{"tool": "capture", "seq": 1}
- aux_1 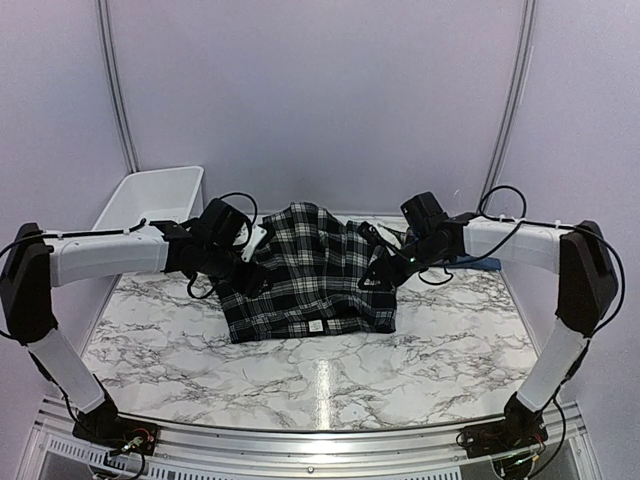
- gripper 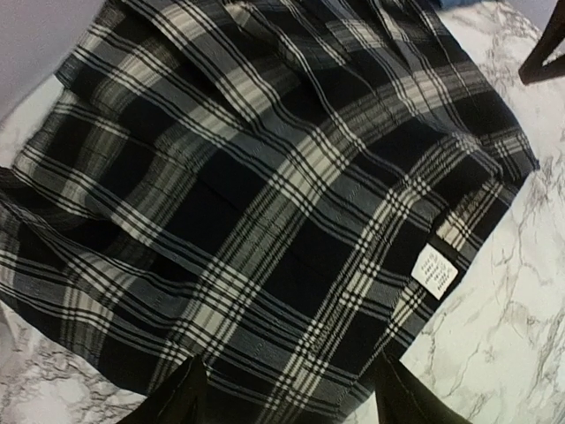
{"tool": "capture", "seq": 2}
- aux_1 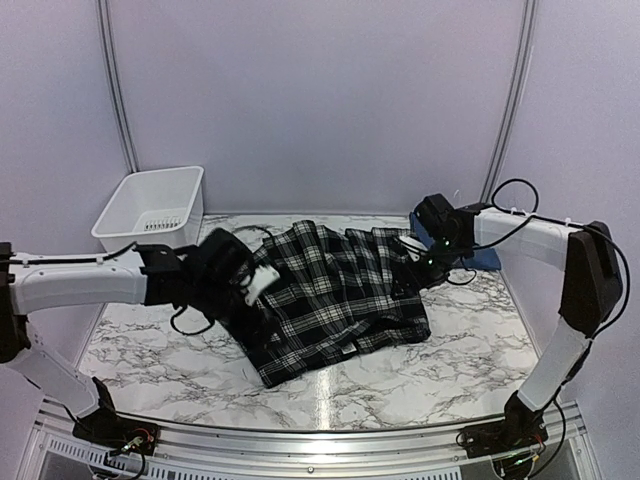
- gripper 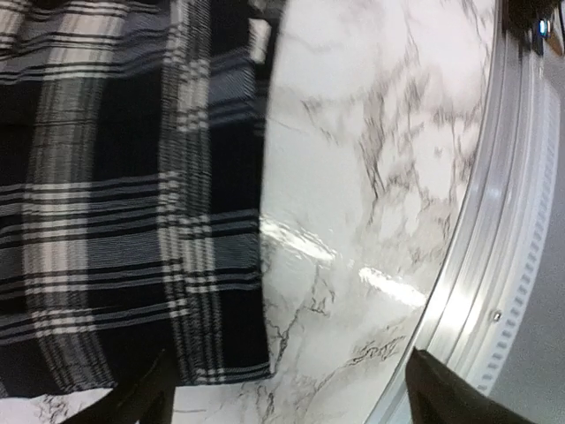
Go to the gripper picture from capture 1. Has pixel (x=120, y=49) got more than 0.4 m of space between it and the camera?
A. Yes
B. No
B.
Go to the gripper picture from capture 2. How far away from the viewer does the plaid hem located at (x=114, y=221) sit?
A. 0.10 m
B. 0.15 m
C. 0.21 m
B.
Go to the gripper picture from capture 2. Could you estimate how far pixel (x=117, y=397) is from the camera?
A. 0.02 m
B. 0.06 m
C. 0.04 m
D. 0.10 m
B.
